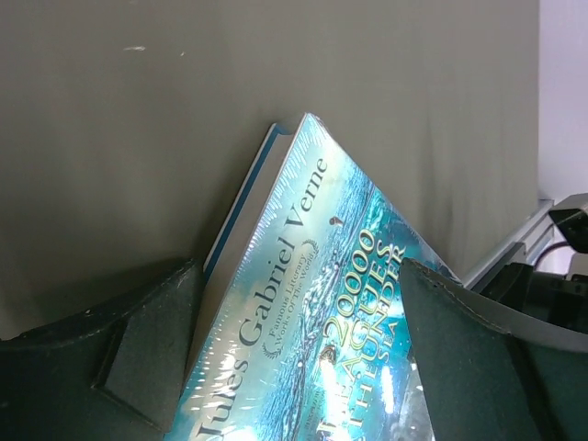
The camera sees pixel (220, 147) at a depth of 0.158 m.
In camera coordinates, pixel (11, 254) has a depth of 0.109 m.
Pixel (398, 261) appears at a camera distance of 0.216 m.
